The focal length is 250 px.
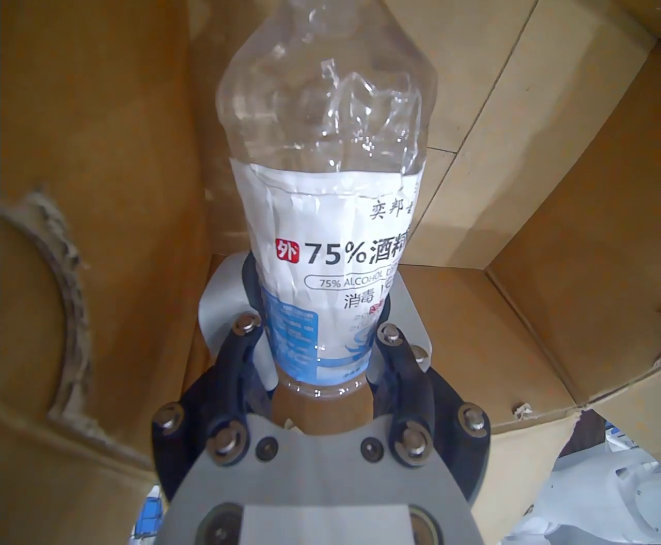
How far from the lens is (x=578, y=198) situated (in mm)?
184

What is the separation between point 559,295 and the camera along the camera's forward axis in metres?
0.197

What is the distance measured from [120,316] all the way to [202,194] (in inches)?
4.46

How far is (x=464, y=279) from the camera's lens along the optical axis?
25.0cm

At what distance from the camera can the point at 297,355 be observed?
0.101m

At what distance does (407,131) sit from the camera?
62mm

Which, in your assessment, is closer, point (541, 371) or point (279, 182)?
point (279, 182)

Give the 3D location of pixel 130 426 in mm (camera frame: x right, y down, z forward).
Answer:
(-68, 54, 82)

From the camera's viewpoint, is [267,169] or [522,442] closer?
[267,169]

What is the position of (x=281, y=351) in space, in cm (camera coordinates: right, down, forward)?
(-1.7, 3.3, 10.6)

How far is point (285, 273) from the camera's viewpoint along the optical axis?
7.8cm

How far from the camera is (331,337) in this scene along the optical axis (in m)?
0.092

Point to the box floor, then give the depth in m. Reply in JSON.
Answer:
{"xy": [490, 336], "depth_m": 0.205}

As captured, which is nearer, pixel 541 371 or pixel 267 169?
pixel 267 169

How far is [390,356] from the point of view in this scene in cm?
8.5

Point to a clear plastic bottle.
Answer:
(331,154)

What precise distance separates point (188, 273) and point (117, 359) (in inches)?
2.88

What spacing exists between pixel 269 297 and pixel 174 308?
0.210ft
